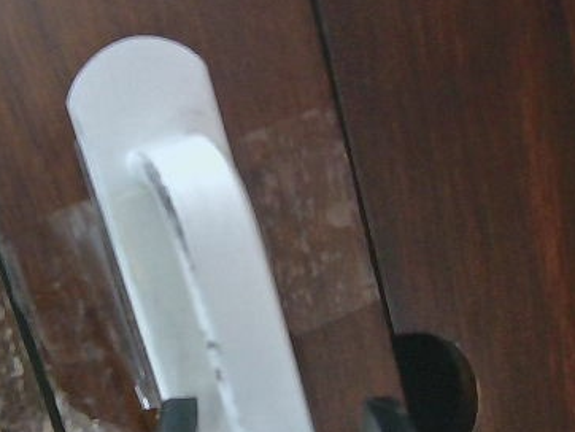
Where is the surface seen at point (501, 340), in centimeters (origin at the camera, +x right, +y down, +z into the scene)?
(5.4, 3.2, 19.3)

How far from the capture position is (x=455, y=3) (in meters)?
0.18

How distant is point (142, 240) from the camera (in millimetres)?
151

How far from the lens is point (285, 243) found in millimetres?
169

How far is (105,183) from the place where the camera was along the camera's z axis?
0.15 meters

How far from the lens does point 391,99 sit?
0.18 m

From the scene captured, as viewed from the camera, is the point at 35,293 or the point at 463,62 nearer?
the point at 35,293

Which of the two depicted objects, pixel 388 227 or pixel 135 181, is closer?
pixel 135 181

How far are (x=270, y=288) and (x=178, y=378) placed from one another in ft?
0.13

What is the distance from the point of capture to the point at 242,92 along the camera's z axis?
0.532 feet

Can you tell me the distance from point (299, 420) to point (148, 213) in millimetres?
51

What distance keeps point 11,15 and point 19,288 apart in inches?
2.15

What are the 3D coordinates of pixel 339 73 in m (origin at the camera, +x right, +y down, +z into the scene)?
(0.011, -0.032, 0.171)

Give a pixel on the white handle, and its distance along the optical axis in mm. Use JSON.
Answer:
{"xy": [215, 327], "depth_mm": 128}

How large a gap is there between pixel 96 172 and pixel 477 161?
9.2cm

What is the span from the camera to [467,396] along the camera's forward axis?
0.627 ft

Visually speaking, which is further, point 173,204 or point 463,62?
point 463,62

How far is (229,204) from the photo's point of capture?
5.07 inches
